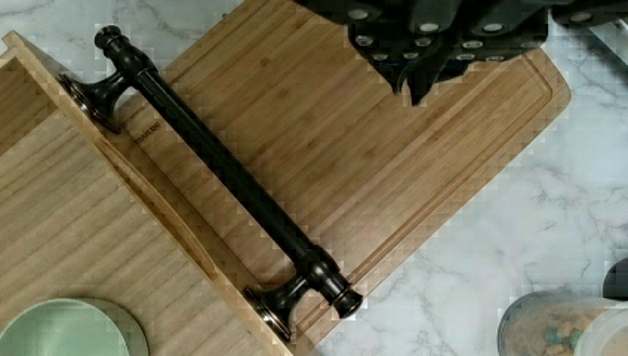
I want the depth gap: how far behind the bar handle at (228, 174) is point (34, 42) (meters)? Roughly 0.093 m
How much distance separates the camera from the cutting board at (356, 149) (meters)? Roughly 0.442 m
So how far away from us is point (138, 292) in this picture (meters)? Roughly 0.402 m
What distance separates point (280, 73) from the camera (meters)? Roughly 0.453 m
